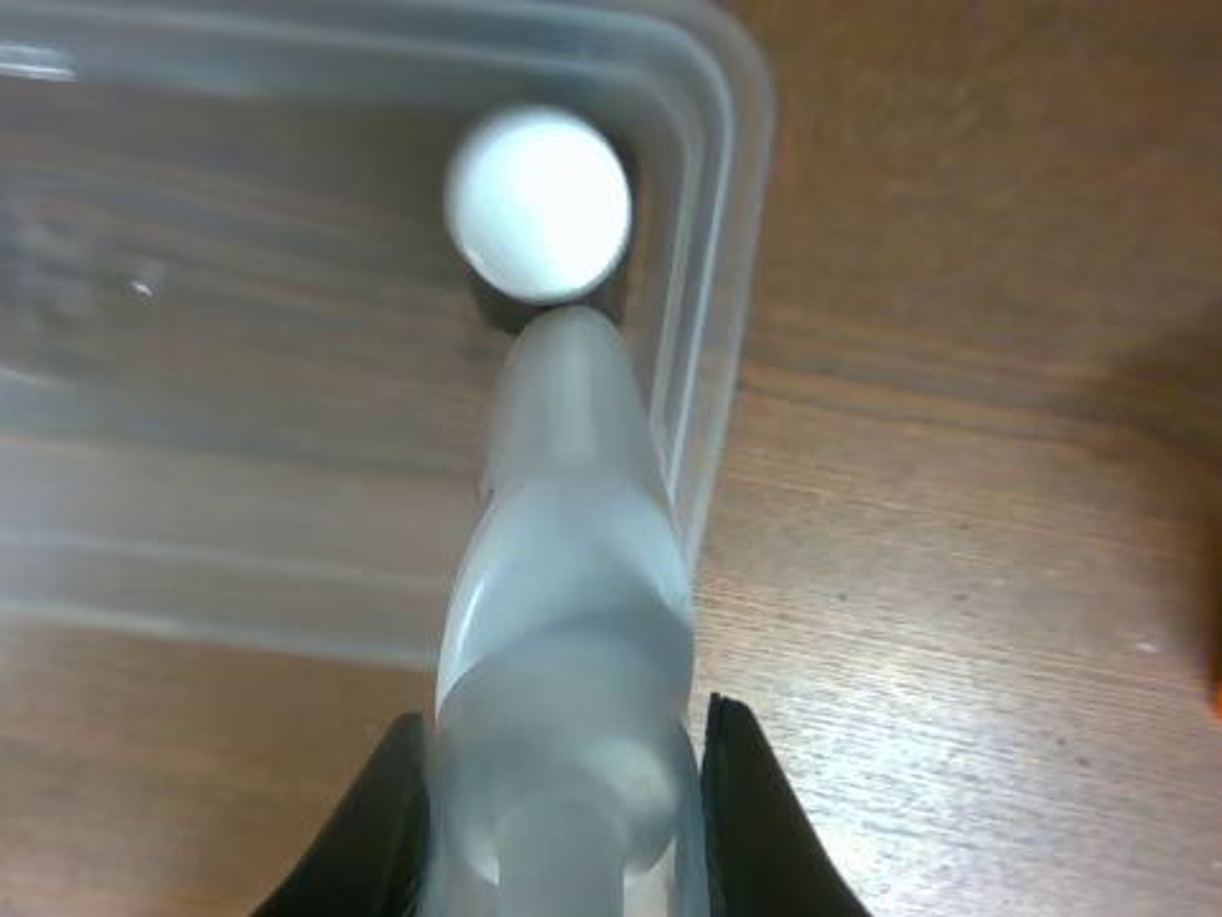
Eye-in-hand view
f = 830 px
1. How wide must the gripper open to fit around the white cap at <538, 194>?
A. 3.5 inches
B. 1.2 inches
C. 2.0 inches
B
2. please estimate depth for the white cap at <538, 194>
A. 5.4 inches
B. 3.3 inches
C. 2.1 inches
A
